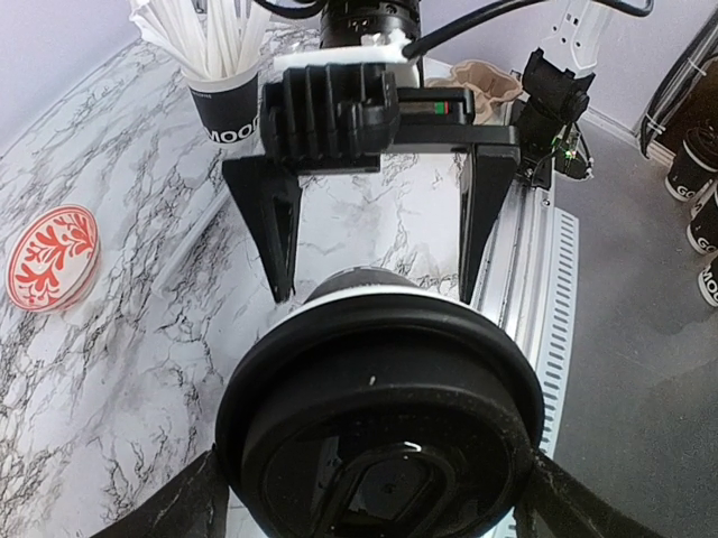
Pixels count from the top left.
end effector centering move for the cup at (228, 101) (inches; count right and down as positive): [-5.8, -4.3]
depth at the cup at (228, 101) (inches): 14.0
